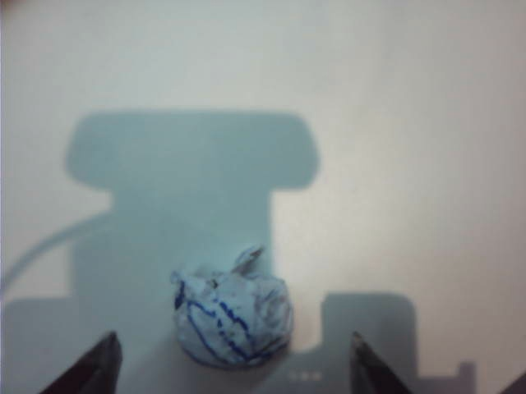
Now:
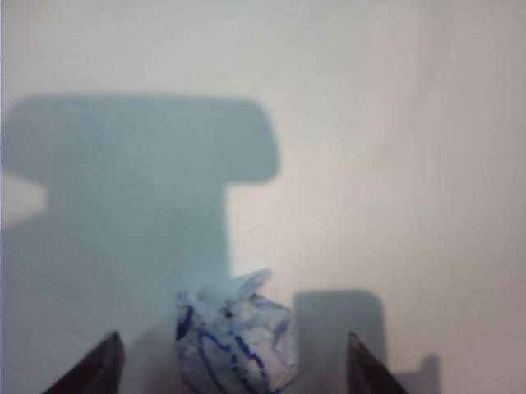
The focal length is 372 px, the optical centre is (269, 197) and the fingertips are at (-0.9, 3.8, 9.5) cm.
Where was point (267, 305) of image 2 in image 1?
[259, 278]
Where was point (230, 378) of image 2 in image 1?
[218, 341]
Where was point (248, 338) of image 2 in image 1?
[232, 303]
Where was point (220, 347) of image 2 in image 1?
[207, 313]
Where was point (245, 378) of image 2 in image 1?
[232, 340]
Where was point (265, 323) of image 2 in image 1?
[253, 292]
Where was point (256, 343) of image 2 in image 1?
[240, 307]
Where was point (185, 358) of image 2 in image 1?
[180, 327]
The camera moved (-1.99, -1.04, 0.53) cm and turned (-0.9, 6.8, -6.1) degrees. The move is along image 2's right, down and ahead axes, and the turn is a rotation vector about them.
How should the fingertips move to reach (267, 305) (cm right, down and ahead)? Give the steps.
Same point in image 1: (259, 278)
Lens distortion: small
With the camera's turn undone = (259, 278) rotated by (0.9, -6.8, 6.1) degrees = (206, 269)
Disparity in x = 206 - 267 = -61 px
Pixels from centre = 206 - 269 = -63 px
Depth = (focal length * move right - pixels from centre * move ahead) / disparity = (372 * (-1.99) - (-63) * 0.53) / (-61) = (-740.28 - (-33.39)) / (-61) = -706.89 / (-61) = 11.6 cm
Right of the camera = (x - centre x) * depth / focal length = (267 - 269) * 11.6 / 372 = -0.1 cm
Down from the camera = (y - centre y) * depth / focal length = (305 - 197) * 11.6 / 372 = 3.4 cm
Offset = (right, down, depth) - fingertips = (-0.1, 3.4, 11.6) - (-0.9, 3.8, 9.5) = (0.8, -0.4, 2.1) cm
Is that point where the fingertips would close? no
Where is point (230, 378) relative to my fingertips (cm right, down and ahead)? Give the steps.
Same point in image 1: (218, 341)
Lens distortion: small
With the camera's turn undone = (218, 341) rotated by (0.9, -6.8, 6.1) degrees = (157, 329)
Disparity in x = 157 - 230 = -73 px
Pixels from centre = 157 - 269 = -112 px
Depth = (focal length * move right - pixels from centre * move ahead) / disparity = (372 * (-1.99) - (-112) * 0.53) / (-73) = (-740.28 - (-59.36)) / (-73) = -680.92 / (-73) = 9.3 cm
Right of the camera = (x - centre x) * depth / focal length = (230 - 269) * 9.3 / 372 = -1.0 cm
Down from the camera = (y - centre y) * depth / focal length = (378 - 197) * 9.3 / 372 = 4.5 cm
Offset = (right, down, depth) - fingertips = (-1.0, 4.5, 9.3) - (-0.9, 3.8, 9.5) = (-0.1, 0.7, -0.2) cm
Is that point where the fingertips would close? yes
